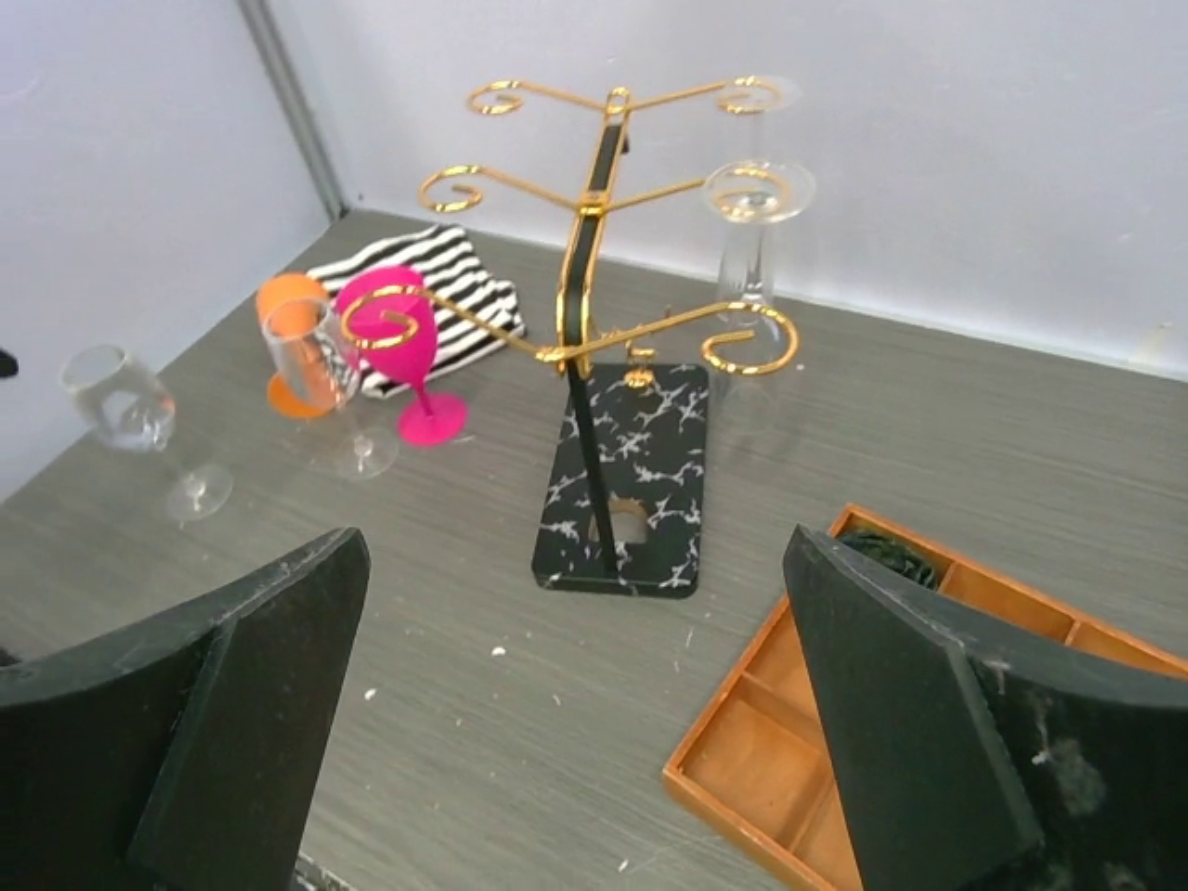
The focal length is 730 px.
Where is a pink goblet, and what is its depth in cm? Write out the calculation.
Position in the image: (435, 418)
Edges: (368, 271), (452, 436)
Apparent span = √((452 - 368)² + (436 - 271)²) = 185 px
True span ≈ 18.4 cm
Distance from the camera = focal length × true span / apparent span = 730 × 18.4 / 185 = 72.6 cm
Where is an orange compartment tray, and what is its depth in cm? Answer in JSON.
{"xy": [748, 769], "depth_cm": 50.5}
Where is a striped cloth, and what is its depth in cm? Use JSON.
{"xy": [439, 251], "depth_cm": 96.4}
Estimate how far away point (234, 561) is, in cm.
68.2
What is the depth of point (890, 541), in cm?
54.9
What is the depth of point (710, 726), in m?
0.498
